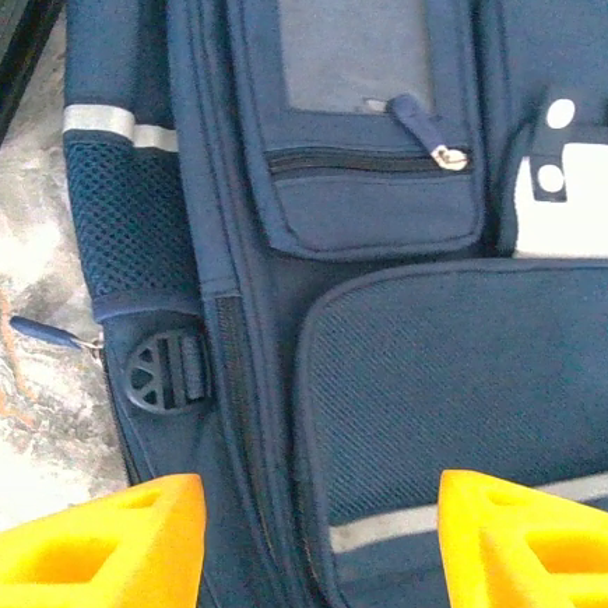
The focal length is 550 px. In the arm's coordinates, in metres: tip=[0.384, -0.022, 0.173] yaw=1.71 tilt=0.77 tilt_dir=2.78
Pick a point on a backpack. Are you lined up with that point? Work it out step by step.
Backpack: pixel (411, 213)
Spot straight below the gripper: (178, 452)
Gap right in the image: about 0.092 m
Gap up in the image: about 0.097 m
Image right, in the arm's axes = (cos(yaw), sin(yaw)) = (cos(1.71), sin(1.71)) = (-0.139, 0.990)
Image up, in the arm's axes = (-sin(yaw), cos(yaw)) = (-0.990, -0.139)
Move = gap right * image right + gap up * image up = 0.092 * (-0.139, 0.990) + 0.097 * (-0.990, -0.139) = (-0.109, 0.078) m
Goal = tip + move = (0.384, -0.022) + (-0.109, 0.078) = (0.275, 0.056) m
Length of the move = sqrt((-0.109)^2 + 0.078^2) = 0.134 m
Lined up (within 0.02 m)? 0.134 >= 0.02, so no
